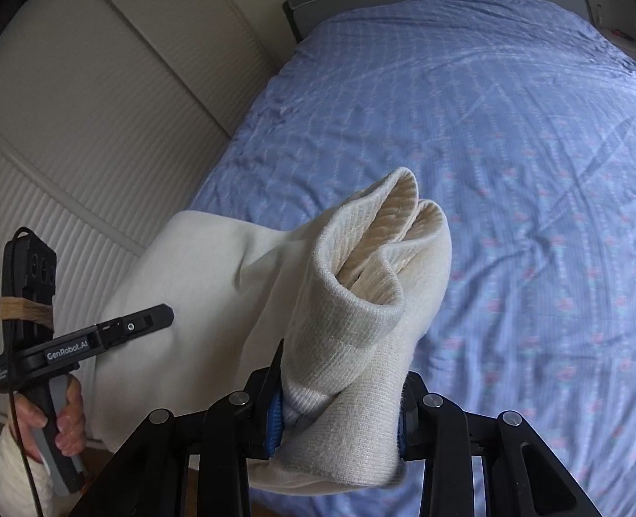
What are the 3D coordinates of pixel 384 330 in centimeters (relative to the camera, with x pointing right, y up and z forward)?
(1.8, -1.9, 7.1)

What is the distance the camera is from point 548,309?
0.772 ft

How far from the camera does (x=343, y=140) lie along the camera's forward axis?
54.0 centimetres

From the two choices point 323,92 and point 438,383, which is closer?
point 438,383

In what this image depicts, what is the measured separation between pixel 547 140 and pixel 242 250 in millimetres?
505

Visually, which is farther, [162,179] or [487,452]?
[162,179]

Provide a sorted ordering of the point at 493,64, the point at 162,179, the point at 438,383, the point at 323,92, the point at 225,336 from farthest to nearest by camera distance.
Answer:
1. the point at 162,179
2. the point at 323,92
3. the point at 493,64
4. the point at 438,383
5. the point at 225,336

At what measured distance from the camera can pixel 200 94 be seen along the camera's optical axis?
1279mm

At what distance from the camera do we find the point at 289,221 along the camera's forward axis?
497 mm

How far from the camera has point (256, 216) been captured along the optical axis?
0.557 metres

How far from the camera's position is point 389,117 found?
20.11 inches

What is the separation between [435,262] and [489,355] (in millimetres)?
234

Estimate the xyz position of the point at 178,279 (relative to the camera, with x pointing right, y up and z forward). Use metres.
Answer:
(-0.119, -0.016, 0.213)

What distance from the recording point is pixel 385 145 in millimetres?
475

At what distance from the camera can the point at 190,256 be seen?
21.8 cm

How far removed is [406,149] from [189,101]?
136.1 centimetres

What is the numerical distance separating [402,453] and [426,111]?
0.577m

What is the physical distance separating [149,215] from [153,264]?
3.674 ft

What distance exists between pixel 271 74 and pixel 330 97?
59.25 inches

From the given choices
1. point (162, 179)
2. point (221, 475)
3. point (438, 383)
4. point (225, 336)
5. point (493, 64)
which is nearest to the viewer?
point (221, 475)

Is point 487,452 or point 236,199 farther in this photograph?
point 236,199

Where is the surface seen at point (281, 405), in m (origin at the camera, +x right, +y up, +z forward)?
(-0.013, -0.048, 0.080)

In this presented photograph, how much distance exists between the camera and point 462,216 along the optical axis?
34.2cm
